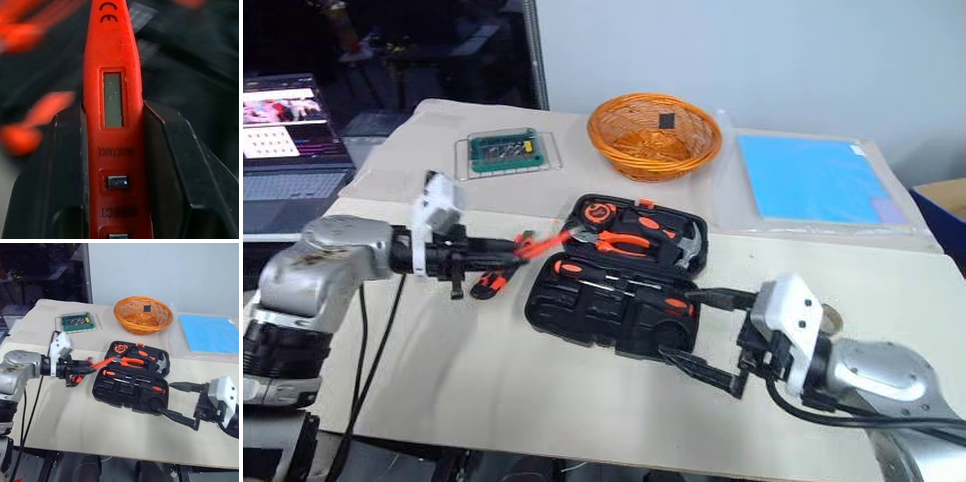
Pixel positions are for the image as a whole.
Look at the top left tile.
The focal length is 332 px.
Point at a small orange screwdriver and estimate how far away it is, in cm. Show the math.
Position in the image: (111, 86)
Edge pixels: (84, 94), (141, 92)
Apparent size = √((141 - 84)² + (94 - 92)²) = 57 px
Actual size ≈ 1.6 cm
Distance = focal length · actual size / apparent size = 332 · 1.6 / 57 = 9.3 cm
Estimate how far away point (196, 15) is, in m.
0.272
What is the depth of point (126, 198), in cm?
8.1
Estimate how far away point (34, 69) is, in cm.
21.3
